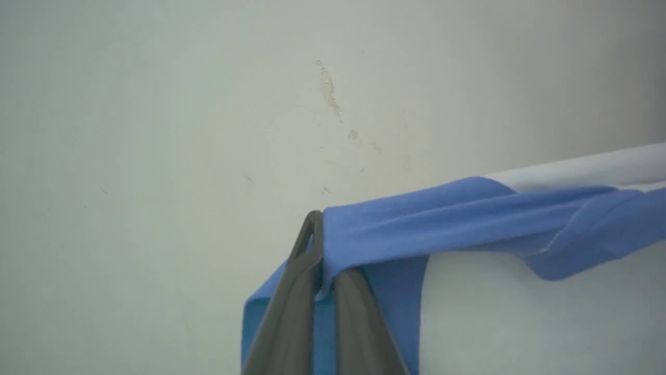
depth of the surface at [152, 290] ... 35.2 centimeters
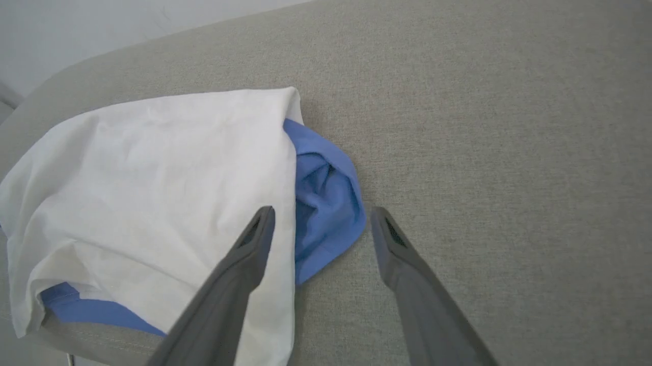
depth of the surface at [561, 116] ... 17.8 centimeters
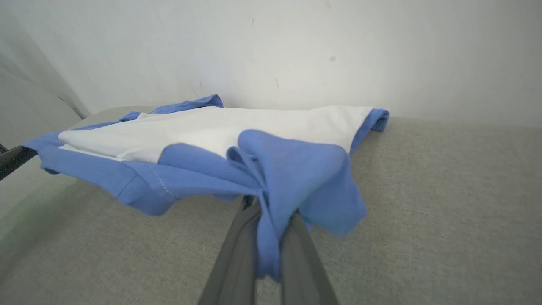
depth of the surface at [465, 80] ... 34.0 centimeters
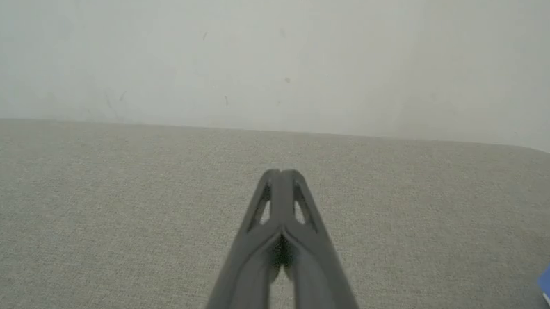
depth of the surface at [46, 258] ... 30.0 centimeters
